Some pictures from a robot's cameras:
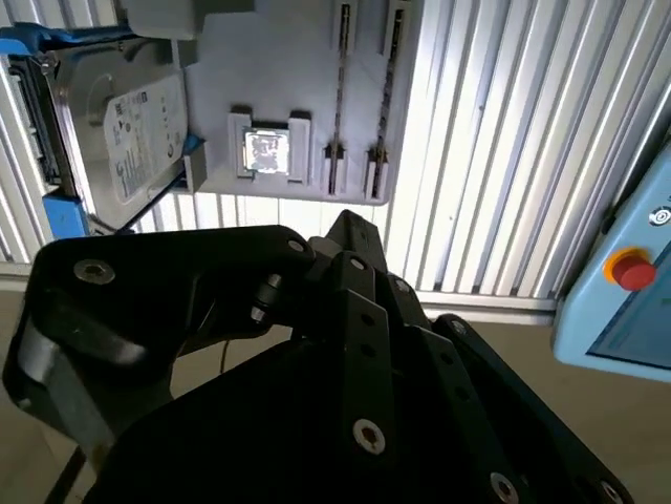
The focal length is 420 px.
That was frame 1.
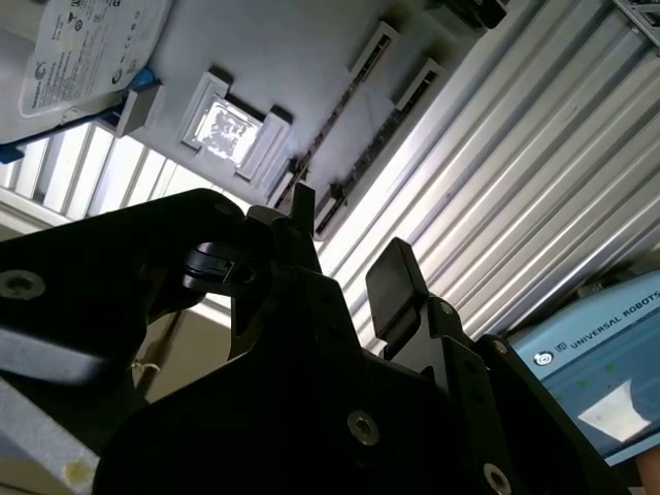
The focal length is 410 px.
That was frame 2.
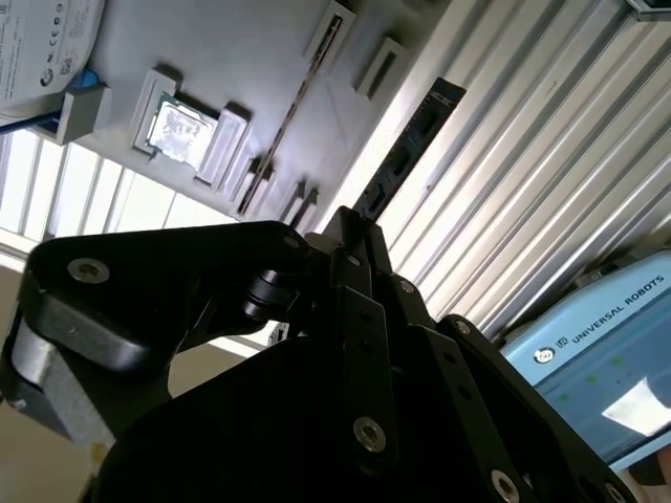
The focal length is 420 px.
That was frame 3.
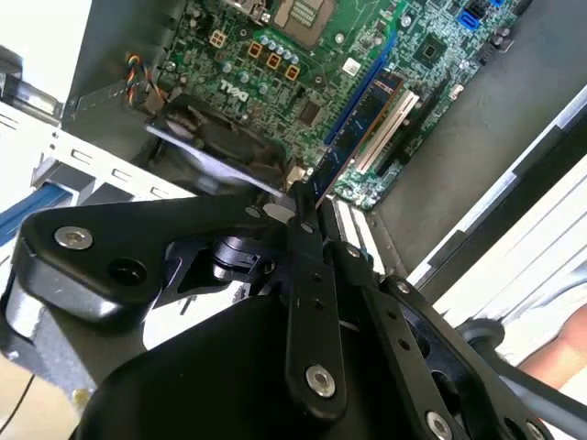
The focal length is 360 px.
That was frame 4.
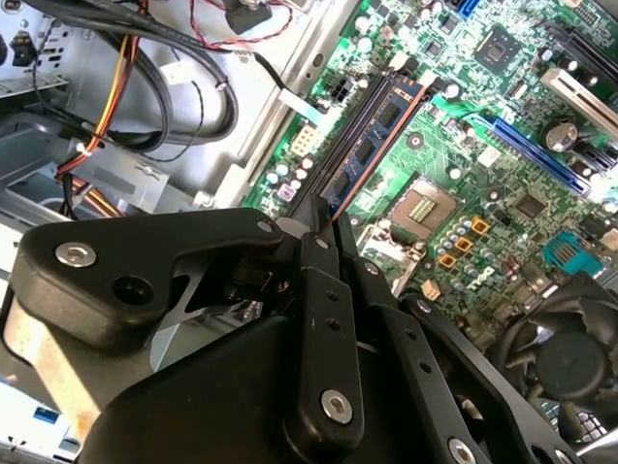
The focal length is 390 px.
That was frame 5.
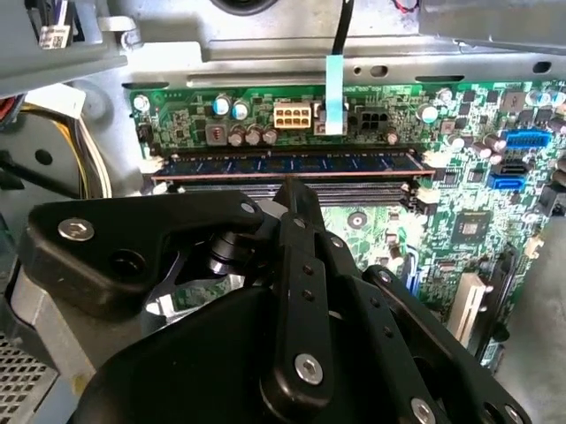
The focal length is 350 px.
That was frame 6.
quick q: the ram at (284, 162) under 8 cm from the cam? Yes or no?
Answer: No.
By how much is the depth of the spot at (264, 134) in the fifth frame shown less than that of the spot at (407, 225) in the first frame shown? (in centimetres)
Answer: 10.9
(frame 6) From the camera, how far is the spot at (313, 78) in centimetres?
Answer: 18.5
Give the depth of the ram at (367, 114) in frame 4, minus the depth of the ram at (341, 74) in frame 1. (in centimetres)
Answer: -16.7
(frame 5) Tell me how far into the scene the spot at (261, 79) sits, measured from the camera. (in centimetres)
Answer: 26.5
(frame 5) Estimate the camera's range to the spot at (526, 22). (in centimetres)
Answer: 23.3
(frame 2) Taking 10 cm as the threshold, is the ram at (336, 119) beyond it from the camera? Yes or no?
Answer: Yes.
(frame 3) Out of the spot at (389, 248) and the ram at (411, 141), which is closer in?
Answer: ram at (411, 141)
